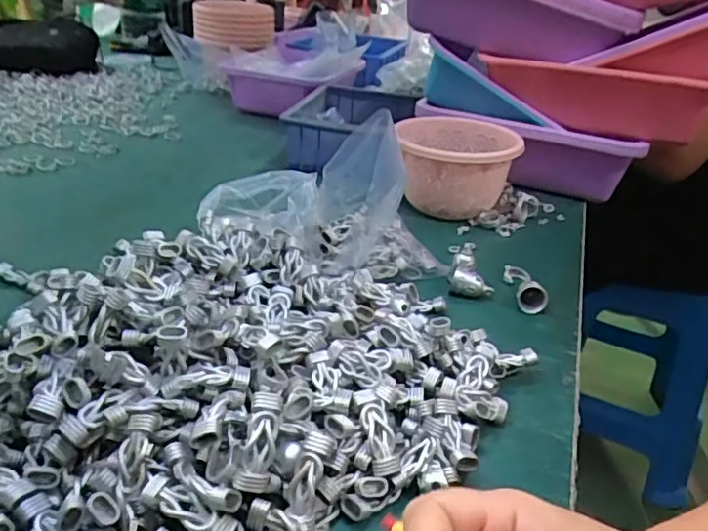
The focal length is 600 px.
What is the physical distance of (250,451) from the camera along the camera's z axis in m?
0.293

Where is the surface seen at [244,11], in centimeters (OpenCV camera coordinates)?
(-20.2, -47.2, 113.1)

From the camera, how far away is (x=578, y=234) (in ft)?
2.084

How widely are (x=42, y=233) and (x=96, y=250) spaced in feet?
0.202

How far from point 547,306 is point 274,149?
19.40 inches

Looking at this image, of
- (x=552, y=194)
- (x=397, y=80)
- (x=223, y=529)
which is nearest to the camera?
(x=223, y=529)

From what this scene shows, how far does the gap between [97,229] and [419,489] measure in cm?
42.9

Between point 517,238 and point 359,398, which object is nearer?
point 359,398

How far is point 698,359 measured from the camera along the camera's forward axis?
1127mm

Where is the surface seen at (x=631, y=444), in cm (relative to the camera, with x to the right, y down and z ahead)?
(57.9, 37.5, 121.2)

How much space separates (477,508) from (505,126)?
1.879ft

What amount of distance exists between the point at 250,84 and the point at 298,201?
1.647 feet

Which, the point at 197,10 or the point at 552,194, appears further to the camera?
the point at 197,10

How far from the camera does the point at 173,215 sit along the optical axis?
2.195 ft

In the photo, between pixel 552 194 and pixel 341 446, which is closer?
pixel 341 446

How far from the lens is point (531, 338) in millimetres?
471

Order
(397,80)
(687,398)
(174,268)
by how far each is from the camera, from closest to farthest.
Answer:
(174,268)
(397,80)
(687,398)

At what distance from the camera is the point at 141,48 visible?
149.7 cm

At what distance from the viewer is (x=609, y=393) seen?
5.004 feet

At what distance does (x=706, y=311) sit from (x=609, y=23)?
70.4 centimetres

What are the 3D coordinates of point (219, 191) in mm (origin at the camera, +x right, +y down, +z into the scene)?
(-120, -66, 550)

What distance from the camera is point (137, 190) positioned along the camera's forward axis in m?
0.699

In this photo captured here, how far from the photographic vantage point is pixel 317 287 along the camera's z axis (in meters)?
0.429
